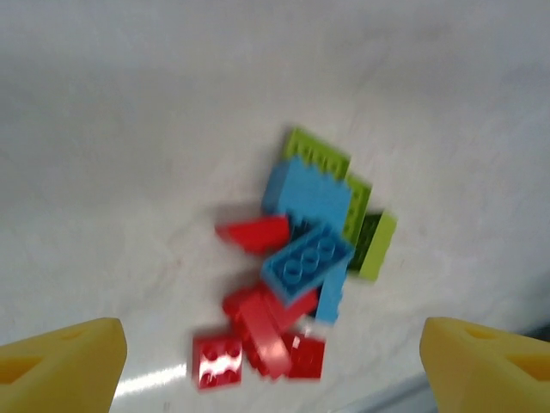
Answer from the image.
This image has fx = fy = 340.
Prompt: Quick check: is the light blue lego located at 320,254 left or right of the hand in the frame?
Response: right

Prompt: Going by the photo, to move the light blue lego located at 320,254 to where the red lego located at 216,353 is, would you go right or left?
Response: left

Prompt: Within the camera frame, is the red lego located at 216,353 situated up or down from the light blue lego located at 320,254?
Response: down

